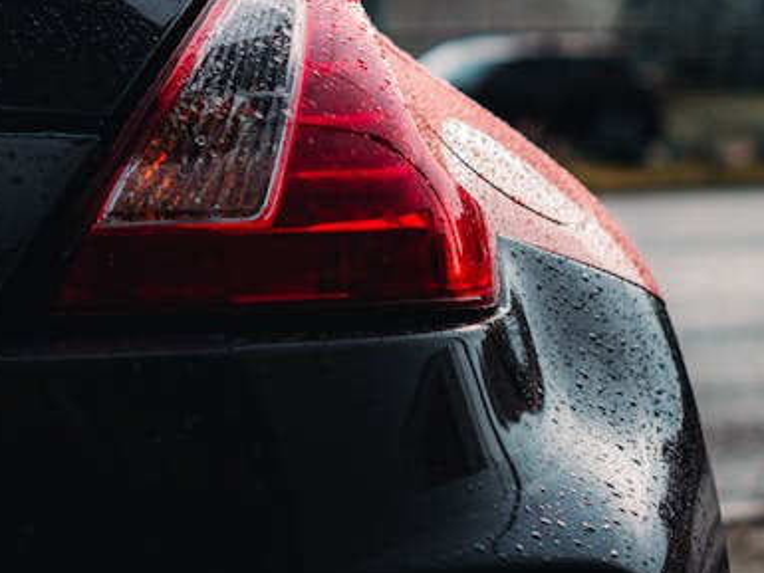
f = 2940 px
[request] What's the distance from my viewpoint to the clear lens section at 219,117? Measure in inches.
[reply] 86.6 inches
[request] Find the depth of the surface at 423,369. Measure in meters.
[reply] 2.194 meters
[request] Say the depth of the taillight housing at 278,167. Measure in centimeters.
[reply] 219.9 centimeters
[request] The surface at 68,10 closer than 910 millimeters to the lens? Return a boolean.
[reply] false
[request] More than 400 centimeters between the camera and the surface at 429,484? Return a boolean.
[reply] false
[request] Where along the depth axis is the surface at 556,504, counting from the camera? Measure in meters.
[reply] 2.199 meters
